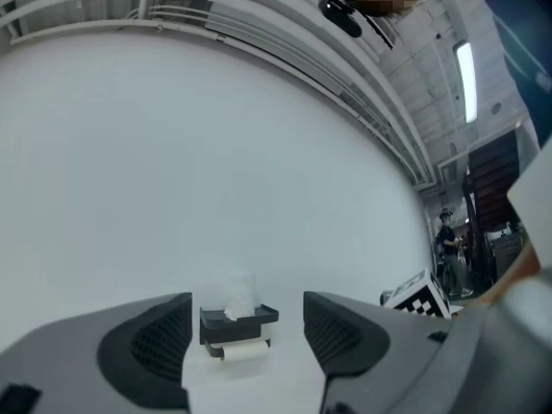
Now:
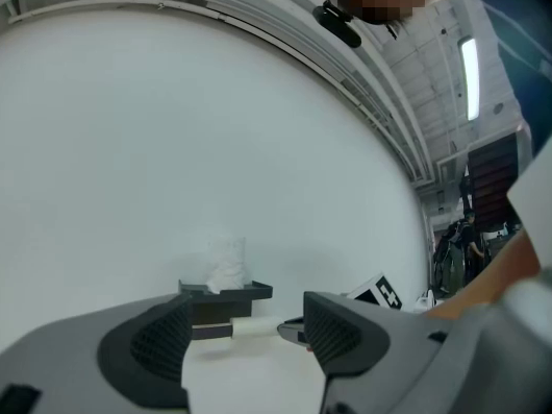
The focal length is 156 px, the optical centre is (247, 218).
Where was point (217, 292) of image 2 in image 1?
[234, 319]
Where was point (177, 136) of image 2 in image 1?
[189, 177]
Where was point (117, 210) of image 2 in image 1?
[142, 251]
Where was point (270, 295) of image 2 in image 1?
[276, 319]
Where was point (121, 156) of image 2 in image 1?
[140, 201]
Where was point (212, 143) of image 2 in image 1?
[221, 181]
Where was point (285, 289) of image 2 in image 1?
[291, 309]
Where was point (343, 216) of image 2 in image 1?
[344, 235]
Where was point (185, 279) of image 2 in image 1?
[204, 306]
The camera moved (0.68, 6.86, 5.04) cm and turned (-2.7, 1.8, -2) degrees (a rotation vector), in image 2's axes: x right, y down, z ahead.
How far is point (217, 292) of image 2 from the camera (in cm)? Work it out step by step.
Same point in image 1: (234, 319)
Lens distortion: too large to triangulate
Estimated depth ~ 24.2 cm
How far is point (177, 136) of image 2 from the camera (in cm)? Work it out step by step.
Same point in image 1: (189, 177)
Lens distortion: too large to triangulate
Estimated depth ~ 34.8 cm
